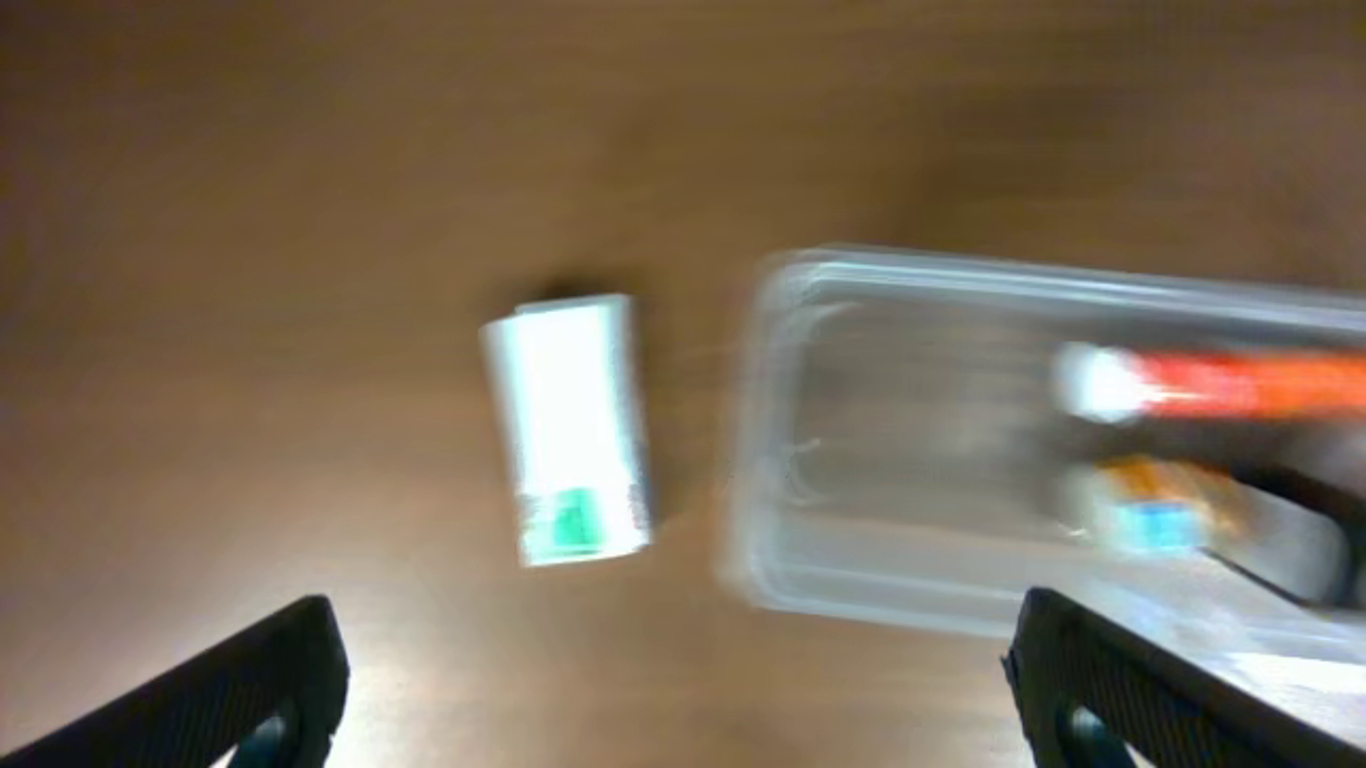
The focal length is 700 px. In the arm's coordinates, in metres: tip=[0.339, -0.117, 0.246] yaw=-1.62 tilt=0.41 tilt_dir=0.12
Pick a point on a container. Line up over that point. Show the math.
Container: pixel (908, 449)
Spot straight below the gripper: (721, 424)
Error right in the image ≈ 0.094 m
Error up in the image ≈ -0.010 m
Image right, in the arm's axes = (cos(yaw), sin(yaw)) = (cos(-1.62), sin(-1.62)) = (-0.049, -0.999)
Image up, in the arm's axes = (-sin(yaw), cos(yaw)) = (0.999, -0.049)
Move = error right · image right + error up · image up = 0.094 · (-0.049, -0.999) + (-0.010) · (0.999, -0.049) = (-0.015, -0.093) m
Target = tip + move = (0.339, -0.117) + (-0.015, -0.093) = (0.324, -0.210) m
Distance to move = √((-0.015)² + (-0.093)²) = 0.094 m
Lined up to begin with (within 0.02 m)? 0.094 ≥ 0.02, so no
